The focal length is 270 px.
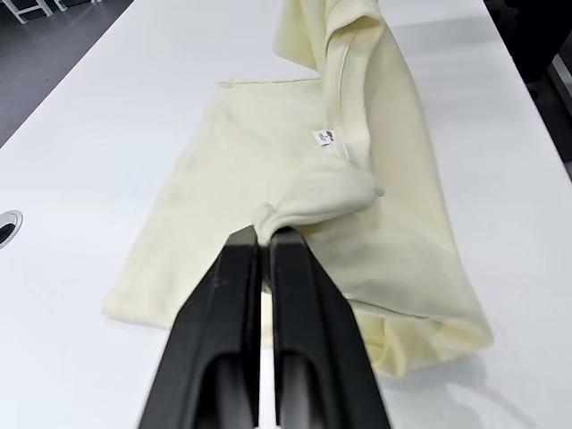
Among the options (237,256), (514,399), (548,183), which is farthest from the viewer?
(548,183)

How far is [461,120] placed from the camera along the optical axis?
26.9cm

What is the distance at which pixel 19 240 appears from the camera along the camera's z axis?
300 millimetres

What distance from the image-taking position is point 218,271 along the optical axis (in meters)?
0.069

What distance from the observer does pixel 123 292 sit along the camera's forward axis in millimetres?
238

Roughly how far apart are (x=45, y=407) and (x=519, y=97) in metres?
0.497

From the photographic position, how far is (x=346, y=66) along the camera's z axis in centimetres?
19.8

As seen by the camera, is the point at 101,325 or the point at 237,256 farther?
the point at 101,325

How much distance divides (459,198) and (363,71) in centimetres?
12.7

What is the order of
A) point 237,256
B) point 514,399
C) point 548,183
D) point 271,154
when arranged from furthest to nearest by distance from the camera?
point 271,154 > point 548,183 > point 514,399 > point 237,256

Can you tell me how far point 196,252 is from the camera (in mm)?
248

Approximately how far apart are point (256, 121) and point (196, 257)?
0.611 feet

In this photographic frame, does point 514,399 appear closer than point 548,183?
Yes

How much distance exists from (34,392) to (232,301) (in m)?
0.253

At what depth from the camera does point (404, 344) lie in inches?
6.10

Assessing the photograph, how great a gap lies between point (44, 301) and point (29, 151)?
11.15 inches

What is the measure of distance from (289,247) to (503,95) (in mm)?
334

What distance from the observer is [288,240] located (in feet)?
0.255

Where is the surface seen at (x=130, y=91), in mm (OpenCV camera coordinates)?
(-257, -223, 447)

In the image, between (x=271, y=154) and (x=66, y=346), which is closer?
(x=66, y=346)

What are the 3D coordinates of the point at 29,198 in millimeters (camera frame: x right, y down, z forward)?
(-322, -35, 337)

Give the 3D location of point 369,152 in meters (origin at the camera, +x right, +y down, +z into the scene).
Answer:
(0.050, -0.045, 0.162)

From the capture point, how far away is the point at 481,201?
8.49 inches
